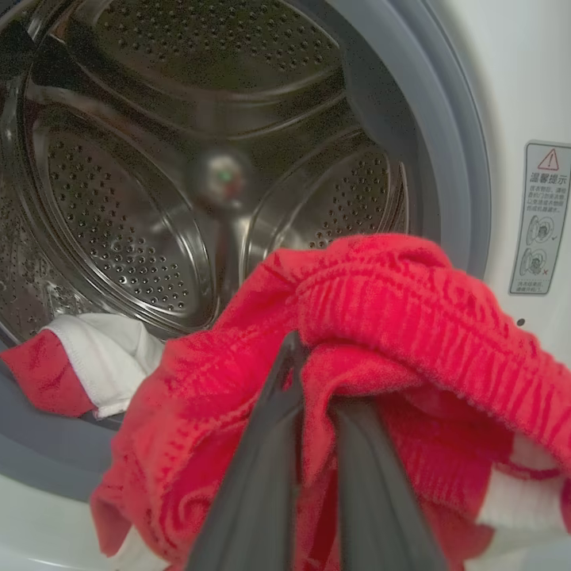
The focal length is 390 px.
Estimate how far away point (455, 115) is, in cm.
17.3
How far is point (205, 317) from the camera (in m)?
0.589
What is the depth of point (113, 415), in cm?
29.0
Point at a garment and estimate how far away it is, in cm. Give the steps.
Location: (79, 367)
Edges: (31, 402), (145, 329)
Size in the image = sqrt((145 - 31)^2 + (402 - 329)^2) = 135 px
True size ≈ 9.5 cm
Depth = focal length * true size / size in the image = 390 * 9.5 / 135 = 27.4 cm
